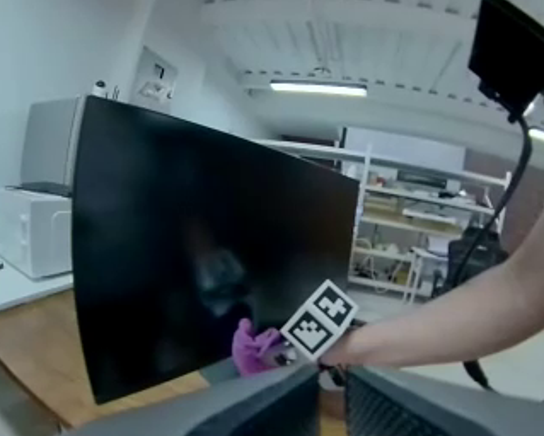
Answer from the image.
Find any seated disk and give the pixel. seated disk not visible
